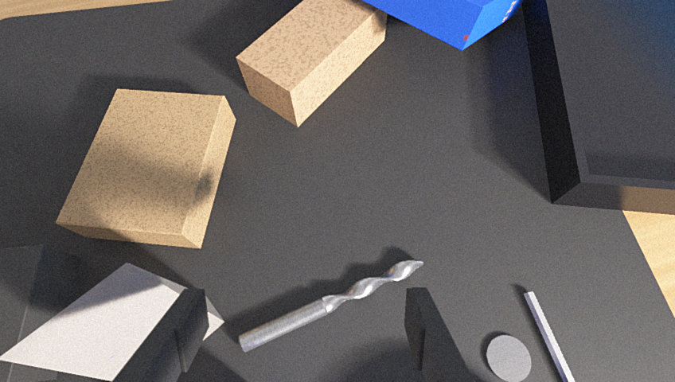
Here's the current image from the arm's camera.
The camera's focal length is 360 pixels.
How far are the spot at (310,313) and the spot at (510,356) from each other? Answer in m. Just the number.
0.100

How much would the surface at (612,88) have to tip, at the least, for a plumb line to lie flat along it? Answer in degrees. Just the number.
90

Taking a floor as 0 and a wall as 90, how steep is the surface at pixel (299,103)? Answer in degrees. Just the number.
90

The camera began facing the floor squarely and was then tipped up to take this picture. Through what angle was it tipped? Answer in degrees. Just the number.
25

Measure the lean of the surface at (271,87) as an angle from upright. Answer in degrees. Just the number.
0

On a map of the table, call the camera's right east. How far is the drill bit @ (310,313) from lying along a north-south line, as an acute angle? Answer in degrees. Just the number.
70

